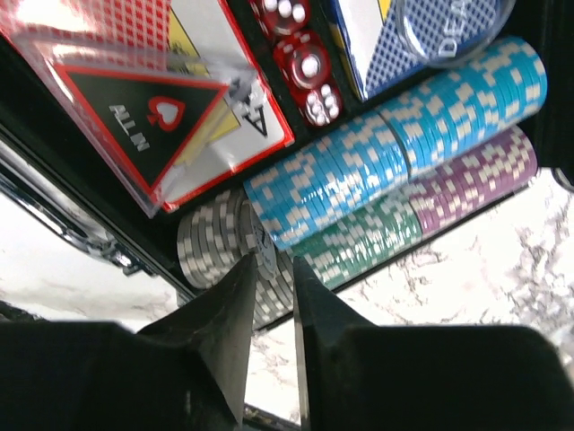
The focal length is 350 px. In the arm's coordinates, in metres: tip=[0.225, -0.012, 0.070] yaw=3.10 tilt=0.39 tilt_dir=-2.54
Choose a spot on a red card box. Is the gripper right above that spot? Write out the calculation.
Red card box: at (99, 22)
Where the gripper would land: (266, 244)
Offset right in the image ≈ -0.045 m
Offset up in the image ≈ 0.089 m
Image right, in the arm's axes = (cos(yaw), sin(yaw)) = (cos(3.10), sin(3.10)) = (-0.999, 0.042)
Image up, in the arm's axes = (-sin(yaw), cos(yaw)) = (-0.042, -0.999)
Move = offset right × image right + offset up × image up = -0.045 × (-0.999, 0.042) + 0.089 × (-0.042, -0.999) = (0.041, -0.091) m
Goal = tip + move = (0.225, -0.012) + (0.041, -0.091) = (0.266, -0.103) m
Length of the move = √(0.041² + (-0.091)²) = 0.100 m
Lined up (within 0.02 m)? 0.100 ≥ 0.02, so no
